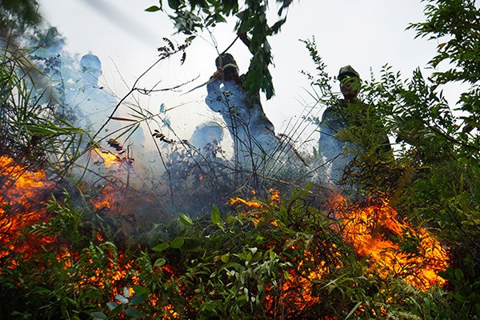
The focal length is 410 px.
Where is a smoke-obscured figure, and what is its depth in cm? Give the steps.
Location: (349, 129)
Endpoints: (338, 182), (357, 72)
Size in pixels = sqrt((357 - 338)^2 + (182 - 72)^2) = 112 px
Physical size ≈ 78.5 cm
Depth = focal length * physical size / size in pixels = 410 * 78.5 / 112 = 287.4 cm
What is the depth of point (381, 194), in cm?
221.8
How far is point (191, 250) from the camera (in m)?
1.663
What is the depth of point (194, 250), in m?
1.660
